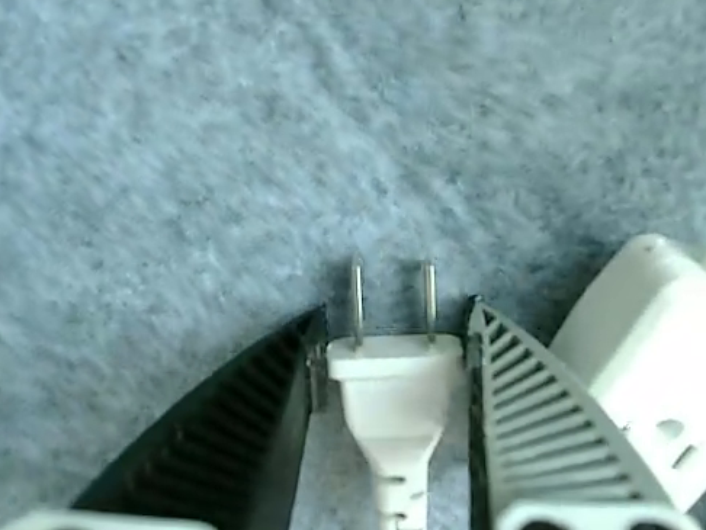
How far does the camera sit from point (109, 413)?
146 millimetres

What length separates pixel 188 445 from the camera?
0.308 ft

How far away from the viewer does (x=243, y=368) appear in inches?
4.42

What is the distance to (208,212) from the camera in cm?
13.4

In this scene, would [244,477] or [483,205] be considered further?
[483,205]

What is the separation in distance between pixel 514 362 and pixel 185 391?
73mm

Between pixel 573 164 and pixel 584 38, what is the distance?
2.5 centimetres

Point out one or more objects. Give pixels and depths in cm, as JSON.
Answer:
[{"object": "white two-prong plug", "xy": [390, 389], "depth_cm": 12.8}, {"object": "white outlet socket", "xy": [695, 340], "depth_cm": 11.6}]

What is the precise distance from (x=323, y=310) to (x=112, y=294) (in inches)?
1.72

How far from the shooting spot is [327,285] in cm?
14.0

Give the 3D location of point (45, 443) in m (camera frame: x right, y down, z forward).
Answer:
(-0.067, 0.039, 0.147)

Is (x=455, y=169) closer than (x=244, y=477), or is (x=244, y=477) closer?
(x=244, y=477)

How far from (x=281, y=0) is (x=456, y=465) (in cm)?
10.8

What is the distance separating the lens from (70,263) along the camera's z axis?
13.6 cm

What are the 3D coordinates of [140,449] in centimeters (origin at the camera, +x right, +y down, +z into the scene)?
(-2.9, 2.5, 9.2)

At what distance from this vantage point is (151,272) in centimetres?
13.7

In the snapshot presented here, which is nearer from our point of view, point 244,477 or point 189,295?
point 244,477

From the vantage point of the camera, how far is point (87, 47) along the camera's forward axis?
0.12 meters
